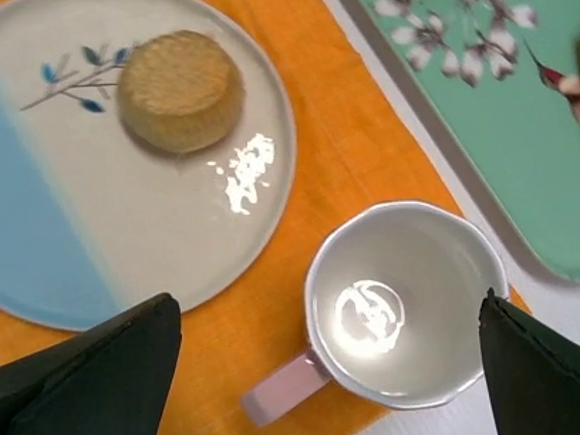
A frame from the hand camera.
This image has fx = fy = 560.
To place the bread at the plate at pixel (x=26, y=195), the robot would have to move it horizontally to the left in the image.
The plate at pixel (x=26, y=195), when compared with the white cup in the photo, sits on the left.
